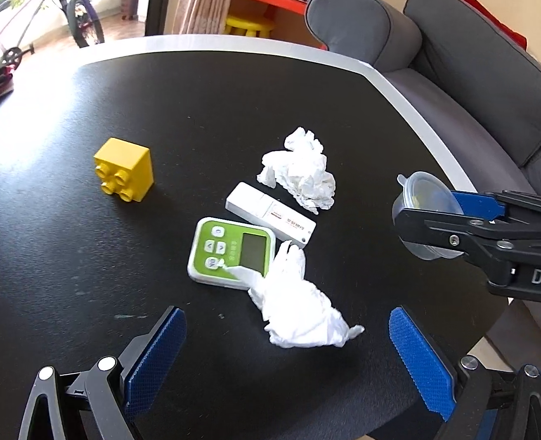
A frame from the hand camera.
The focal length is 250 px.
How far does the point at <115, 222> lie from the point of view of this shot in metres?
~0.138 m

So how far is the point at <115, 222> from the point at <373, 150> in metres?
~0.247 m

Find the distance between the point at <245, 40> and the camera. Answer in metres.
~0.357 m

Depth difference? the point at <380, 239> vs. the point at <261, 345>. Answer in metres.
~0.062 m

